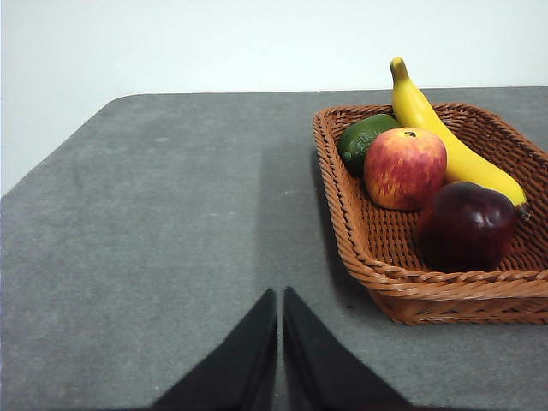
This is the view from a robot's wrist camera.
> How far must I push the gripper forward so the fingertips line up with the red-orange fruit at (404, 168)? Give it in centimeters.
20.6 cm
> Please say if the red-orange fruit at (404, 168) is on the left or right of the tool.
right
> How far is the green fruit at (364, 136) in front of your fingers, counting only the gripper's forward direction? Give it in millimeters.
279 mm
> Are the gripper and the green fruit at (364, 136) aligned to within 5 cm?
no
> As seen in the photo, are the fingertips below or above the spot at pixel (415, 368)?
above
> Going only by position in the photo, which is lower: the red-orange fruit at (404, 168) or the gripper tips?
the gripper tips
